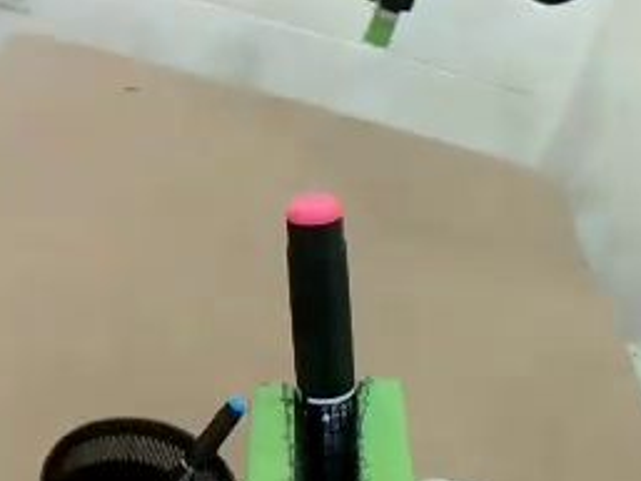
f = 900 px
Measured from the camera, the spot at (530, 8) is 178.8cm away.
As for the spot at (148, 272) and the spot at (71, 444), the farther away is the spot at (148, 272).
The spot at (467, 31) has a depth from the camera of 182.2cm.
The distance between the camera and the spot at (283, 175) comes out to 78.4cm.
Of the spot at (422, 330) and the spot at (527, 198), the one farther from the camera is the spot at (527, 198).
